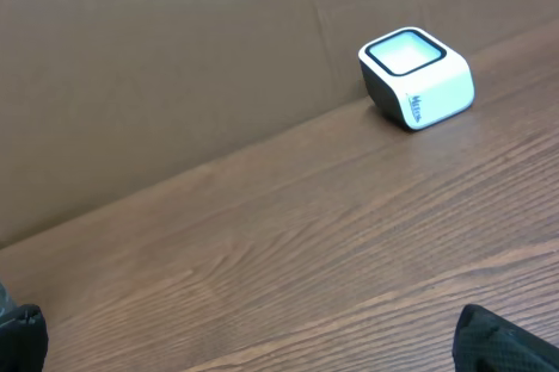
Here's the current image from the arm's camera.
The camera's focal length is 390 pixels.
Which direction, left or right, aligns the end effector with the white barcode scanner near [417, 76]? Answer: right
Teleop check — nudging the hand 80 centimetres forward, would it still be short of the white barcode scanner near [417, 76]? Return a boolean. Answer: false
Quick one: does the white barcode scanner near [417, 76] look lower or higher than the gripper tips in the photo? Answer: higher
